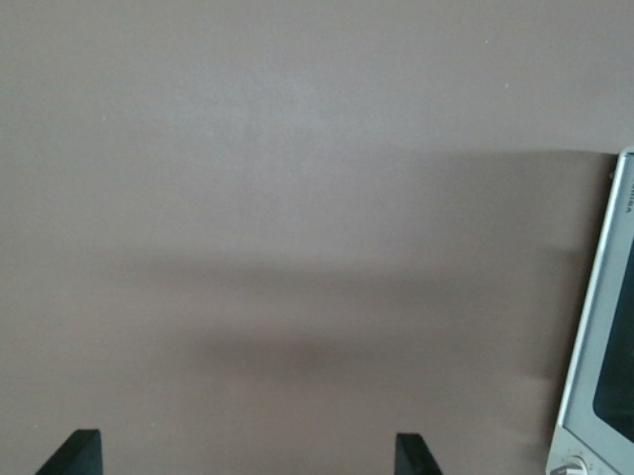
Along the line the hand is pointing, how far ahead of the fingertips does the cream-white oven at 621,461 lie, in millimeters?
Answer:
273
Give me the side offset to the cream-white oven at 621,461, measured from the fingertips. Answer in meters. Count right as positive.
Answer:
+0.308
